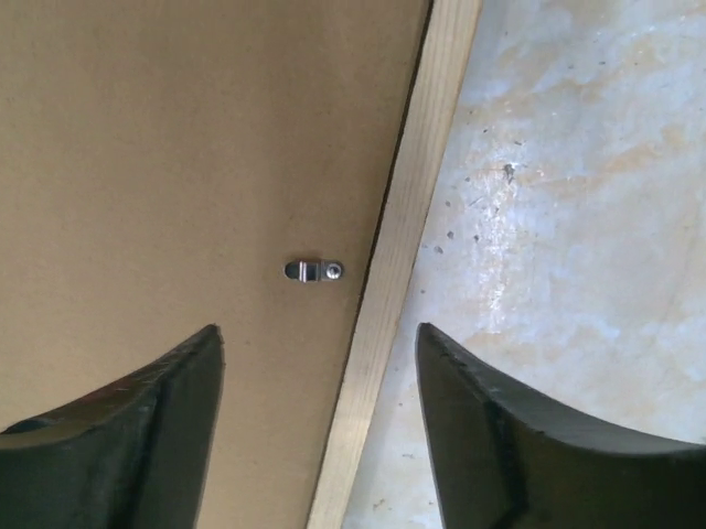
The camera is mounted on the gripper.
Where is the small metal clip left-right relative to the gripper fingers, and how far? 0.007 m to the left.
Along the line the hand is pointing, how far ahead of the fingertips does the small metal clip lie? 0.041 m.
